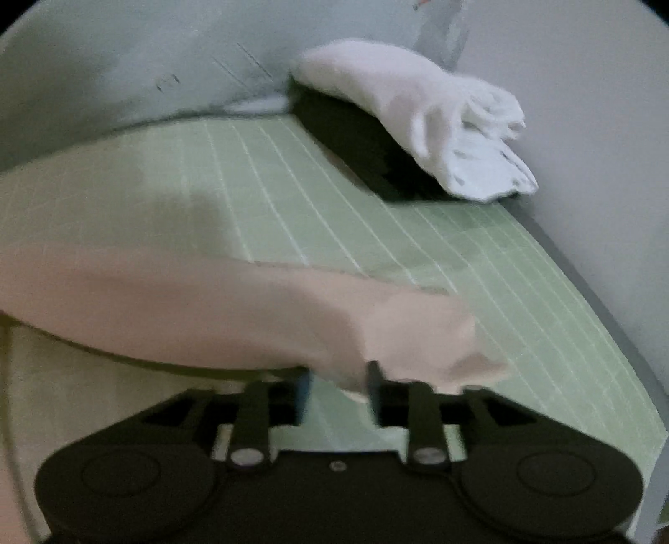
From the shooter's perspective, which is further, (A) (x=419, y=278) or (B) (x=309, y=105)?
(B) (x=309, y=105)

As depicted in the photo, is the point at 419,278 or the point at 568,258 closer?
the point at 419,278

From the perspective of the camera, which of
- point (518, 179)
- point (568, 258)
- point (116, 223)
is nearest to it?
point (116, 223)

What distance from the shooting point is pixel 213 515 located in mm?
37

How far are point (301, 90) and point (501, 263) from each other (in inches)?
14.33

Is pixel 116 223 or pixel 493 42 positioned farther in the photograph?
pixel 493 42

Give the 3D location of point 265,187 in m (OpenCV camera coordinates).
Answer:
(-0.074, -0.099, 0.297)

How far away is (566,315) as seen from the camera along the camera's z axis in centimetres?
27.9

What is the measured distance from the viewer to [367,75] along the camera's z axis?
30.5 cm

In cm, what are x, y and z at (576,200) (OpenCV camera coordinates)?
(33.5, -12.0, 33.4)

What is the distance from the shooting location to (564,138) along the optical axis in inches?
12.87

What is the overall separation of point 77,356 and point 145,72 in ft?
1.16

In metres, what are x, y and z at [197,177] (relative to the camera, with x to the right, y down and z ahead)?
(-0.147, -0.113, 0.288)

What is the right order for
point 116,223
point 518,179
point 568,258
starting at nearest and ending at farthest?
point 116,223 < point 518,179 < point 568,258

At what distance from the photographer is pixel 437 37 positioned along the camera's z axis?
373 mm

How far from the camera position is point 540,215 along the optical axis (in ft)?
1.29

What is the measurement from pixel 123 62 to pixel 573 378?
0.62 meters

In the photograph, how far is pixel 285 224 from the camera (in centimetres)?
26.6

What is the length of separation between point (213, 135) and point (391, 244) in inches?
10.61

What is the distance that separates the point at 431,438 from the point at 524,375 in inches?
8.12

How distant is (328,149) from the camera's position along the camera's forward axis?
0.38 meters

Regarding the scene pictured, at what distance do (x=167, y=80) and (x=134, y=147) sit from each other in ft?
0.33

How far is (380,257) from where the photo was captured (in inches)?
10.36
